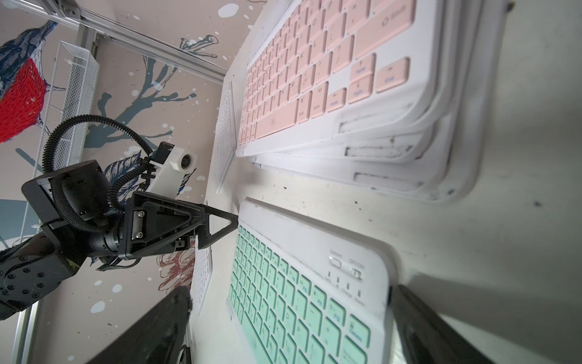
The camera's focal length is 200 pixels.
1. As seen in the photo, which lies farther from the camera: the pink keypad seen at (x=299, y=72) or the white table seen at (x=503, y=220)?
the pink keypad
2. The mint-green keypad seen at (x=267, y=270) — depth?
around 21.1 cm
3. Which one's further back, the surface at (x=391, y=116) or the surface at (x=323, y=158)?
the surface at (x=323, y=158)
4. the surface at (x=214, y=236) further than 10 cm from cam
yep
